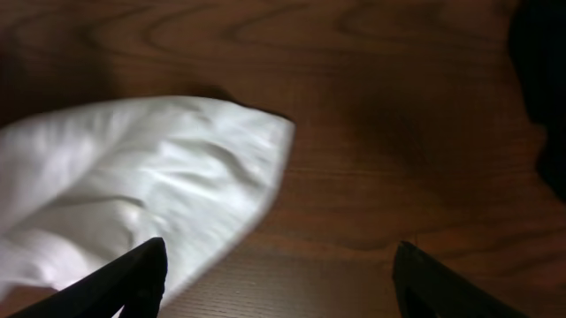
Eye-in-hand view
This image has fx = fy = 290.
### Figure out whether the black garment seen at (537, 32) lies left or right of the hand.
right

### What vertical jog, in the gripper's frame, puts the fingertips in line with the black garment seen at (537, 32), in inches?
up 2.7 inches

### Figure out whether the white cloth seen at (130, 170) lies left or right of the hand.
left

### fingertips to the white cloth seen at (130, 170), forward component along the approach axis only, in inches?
7.8 inches

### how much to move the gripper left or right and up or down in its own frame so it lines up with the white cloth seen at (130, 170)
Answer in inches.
left 6.4 inches; down 2.7 inches

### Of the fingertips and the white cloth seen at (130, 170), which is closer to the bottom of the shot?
the fingertips

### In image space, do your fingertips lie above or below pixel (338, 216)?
below

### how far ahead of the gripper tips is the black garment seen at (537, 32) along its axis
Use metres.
0.229 metres

